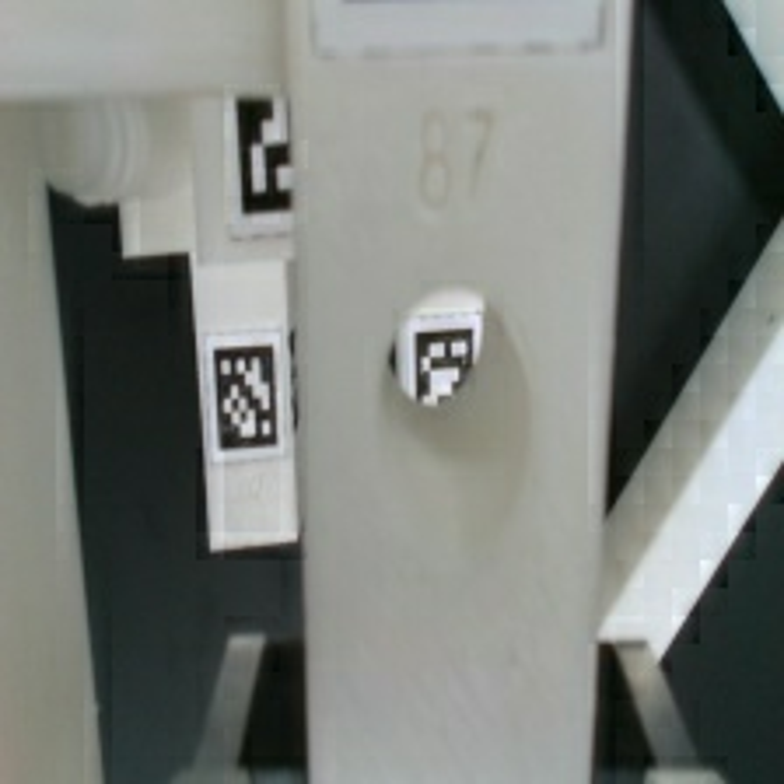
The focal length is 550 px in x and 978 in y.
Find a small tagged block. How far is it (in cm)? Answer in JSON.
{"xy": [246, 372], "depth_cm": 18.6}
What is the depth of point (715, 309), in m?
0.210
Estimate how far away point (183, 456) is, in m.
0.221
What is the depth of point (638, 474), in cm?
21.3
